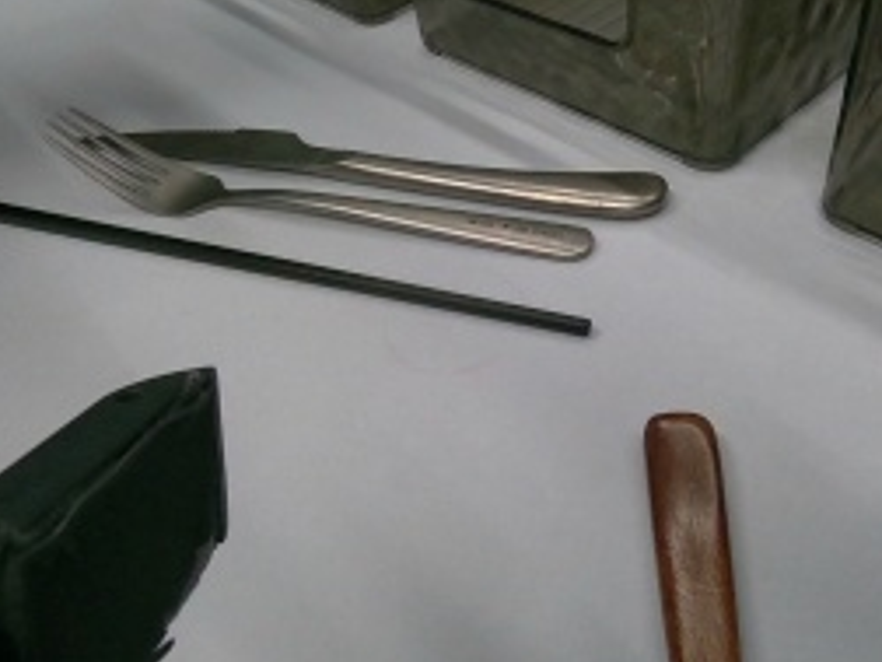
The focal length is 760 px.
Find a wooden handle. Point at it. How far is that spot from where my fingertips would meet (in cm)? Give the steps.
Where the fingertips would meet: at (552, 384), depth ≈ 11.2 cm
Wooden handle: at (687, 485), depth ≈ 15.9 cm
Forward = object depth − fingertip depth = 15.9 − 11.2 = 4.7 cm
Right of the fingertips ≈ 3.2 cm
Down from the fingertips ≈ 2.4 cm
Total distance = √(forward² + right² + down²) = √(4.7² + 3.2² + 2.4²) = 6.2 cm
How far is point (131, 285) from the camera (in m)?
0.24
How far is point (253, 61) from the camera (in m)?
0.33
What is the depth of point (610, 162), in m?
0.24
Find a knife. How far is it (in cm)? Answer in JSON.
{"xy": [568, 190], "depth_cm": 23.1}
